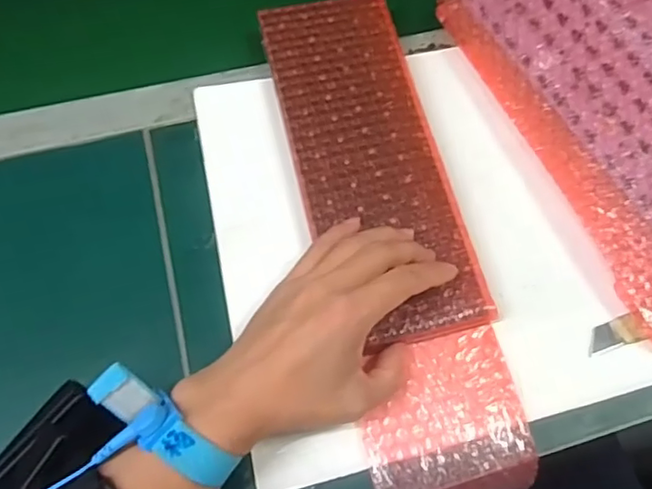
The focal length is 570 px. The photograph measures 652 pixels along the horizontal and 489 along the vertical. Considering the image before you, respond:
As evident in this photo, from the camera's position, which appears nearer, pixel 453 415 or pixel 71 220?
pixel 453 415

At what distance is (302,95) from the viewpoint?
0.430 meters

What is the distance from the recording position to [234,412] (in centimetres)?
29.9

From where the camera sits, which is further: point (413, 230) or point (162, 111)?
point (162, 111)

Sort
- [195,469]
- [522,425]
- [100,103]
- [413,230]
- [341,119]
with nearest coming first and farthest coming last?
1. [195,469]
2. [522,425]
3. [413,230]
4. [341,119]
5. [100,103]

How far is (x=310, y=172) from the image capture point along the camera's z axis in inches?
15.79

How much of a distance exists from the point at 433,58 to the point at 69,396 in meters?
0.352

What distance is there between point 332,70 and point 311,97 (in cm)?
3.0

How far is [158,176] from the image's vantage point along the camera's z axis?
433mm

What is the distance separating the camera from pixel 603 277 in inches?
14.59

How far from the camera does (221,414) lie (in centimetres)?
29.8

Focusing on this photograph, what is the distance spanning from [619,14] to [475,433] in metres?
0.330

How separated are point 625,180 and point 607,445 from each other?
35.2cm

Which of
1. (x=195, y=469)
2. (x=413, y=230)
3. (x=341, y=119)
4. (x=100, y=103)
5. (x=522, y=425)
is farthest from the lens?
(x=100, y=103)

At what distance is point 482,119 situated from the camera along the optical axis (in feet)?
1.432

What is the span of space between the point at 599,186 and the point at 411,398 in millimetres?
192

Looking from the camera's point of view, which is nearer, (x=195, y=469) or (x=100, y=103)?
(x=195, y=469)

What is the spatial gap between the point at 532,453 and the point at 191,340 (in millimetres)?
221

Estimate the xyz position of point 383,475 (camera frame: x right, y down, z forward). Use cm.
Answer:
(3.4, 13.4, 32.6)

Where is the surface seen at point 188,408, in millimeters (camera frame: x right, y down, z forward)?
(-68, 84, 303)

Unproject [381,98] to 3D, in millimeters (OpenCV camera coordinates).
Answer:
(43, -107, 426)

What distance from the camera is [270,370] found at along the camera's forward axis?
303 millimetres

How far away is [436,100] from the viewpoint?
0.449 meters
